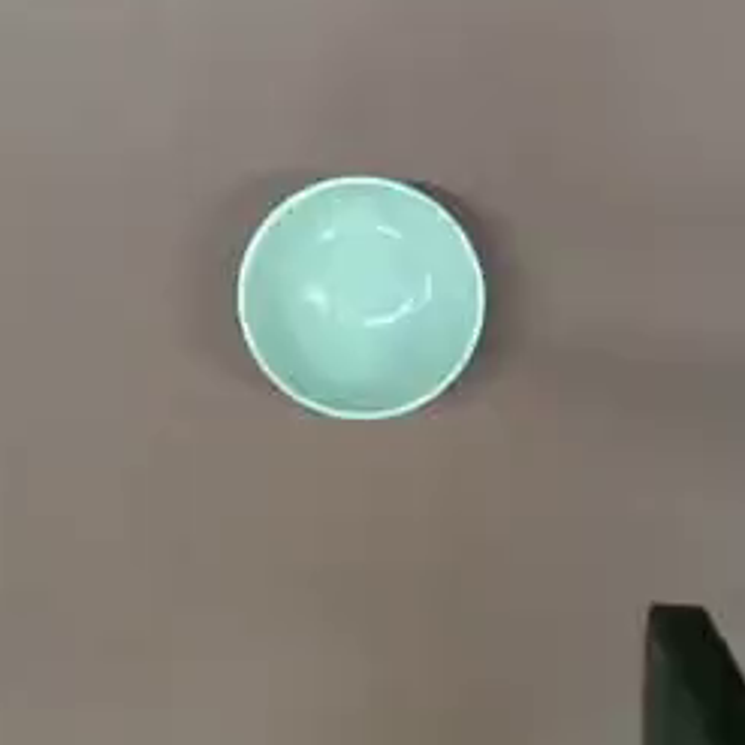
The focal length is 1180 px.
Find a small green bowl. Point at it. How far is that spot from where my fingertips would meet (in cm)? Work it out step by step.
Where the fingertips would meet: at (308, 622), depth ~ 15.6 cm
Small green bowl: at (360, 285), depth ~ 61.9 cm
Ahead = object depth - fingertip depth = 61.9 - 15.6 = 46.3 cm
Right of the fingertips ~ 0.3 cm
Down from the fingertips ~ -2.8 cm
Total distance = sqrt(ahead**2 + right**2 + down**2) = sqrt(46.3**2 + 0.3**2 + (-2.8)**2) = 46.4 cm
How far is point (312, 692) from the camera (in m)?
0.661
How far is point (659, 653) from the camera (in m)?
0.132
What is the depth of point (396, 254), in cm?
61.5
